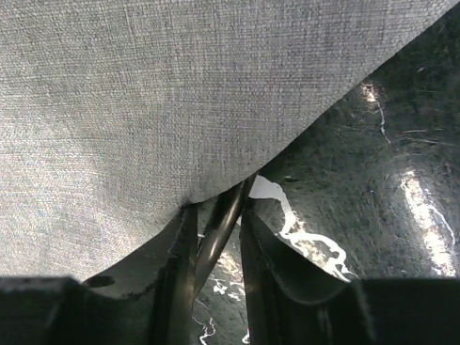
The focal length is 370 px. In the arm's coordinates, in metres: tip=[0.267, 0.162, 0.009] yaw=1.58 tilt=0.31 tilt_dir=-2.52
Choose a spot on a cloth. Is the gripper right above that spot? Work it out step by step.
Cloth: at (105, 83)
Spot straight below the gripper: (216, 216)
Offset right in the image ~ -0.035 m
Offset up in the image ~ 0.055 m
Image right, in the arm's axes = (cos(yaw), sin(yaw)) = (cos(1.58), sin(1.58)) = (-0.009, 1.000)
Image up, in the arm's axes = (-sin(yaw), cos(yaw)) = (-1.000, -0.009)
Move = offset right * image right + offset up * image up = -0.035 * (-0.009, 1.000) + 0.055 * (-1.000, -0.009) = (-0.055, -0.035) m
Target = tip + move = (0.267, 0.162) + (-0.055, -0.035) = (0.212, 0.127) m
Length of the move = sqrt((-0.055)**2 + (-0.035)**2) = 0.065 m
Lined up (within 0.02 m)? 0.065 >= 0.02, so no
